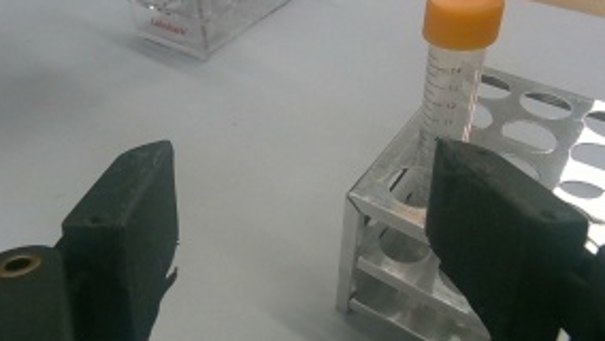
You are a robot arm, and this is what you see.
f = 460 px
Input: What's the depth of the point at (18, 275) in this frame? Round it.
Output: 0.06 m
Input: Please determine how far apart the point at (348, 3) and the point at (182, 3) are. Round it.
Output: 0.16 m
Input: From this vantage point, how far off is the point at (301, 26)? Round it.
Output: 0.39 m
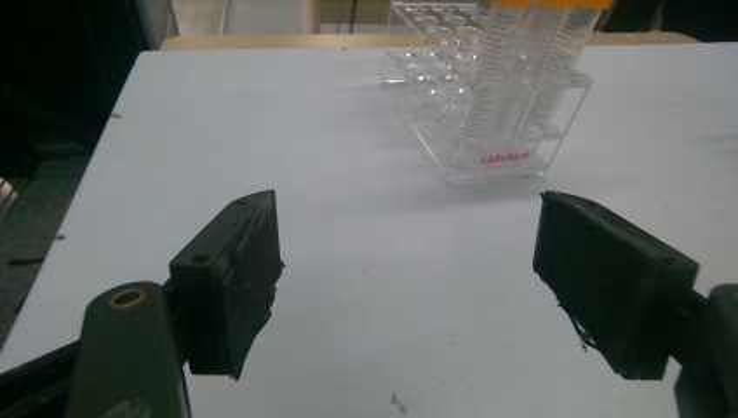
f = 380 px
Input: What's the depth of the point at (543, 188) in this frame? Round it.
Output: 0.26 m
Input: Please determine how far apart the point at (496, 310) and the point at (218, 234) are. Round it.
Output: 0.15 m
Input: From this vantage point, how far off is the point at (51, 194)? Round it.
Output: 1.08 m
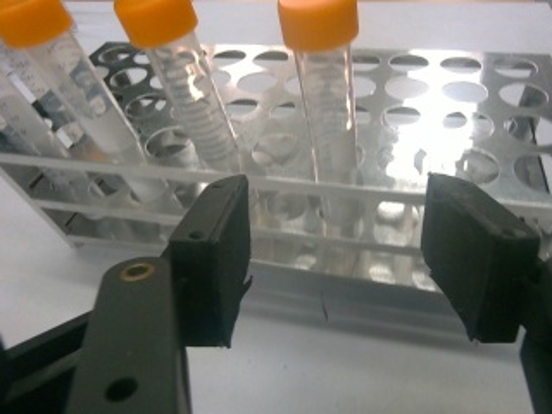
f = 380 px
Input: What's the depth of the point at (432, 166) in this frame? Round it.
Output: 0.13 m
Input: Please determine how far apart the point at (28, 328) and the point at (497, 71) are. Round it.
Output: 0.26 m
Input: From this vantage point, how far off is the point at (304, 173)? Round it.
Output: 0.14 m
